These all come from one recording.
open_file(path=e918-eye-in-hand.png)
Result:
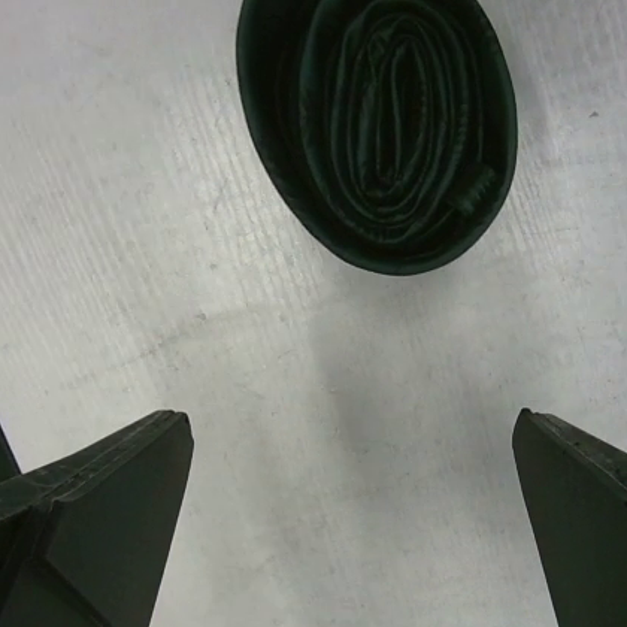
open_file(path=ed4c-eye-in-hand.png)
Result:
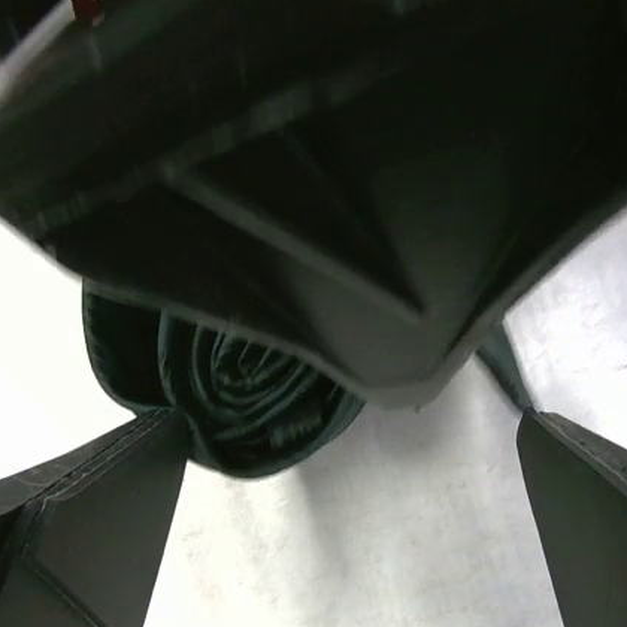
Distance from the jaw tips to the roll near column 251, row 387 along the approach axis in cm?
I'd say 1.0 centimeters.
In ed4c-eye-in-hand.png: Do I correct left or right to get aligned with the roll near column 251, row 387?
Easy: left.
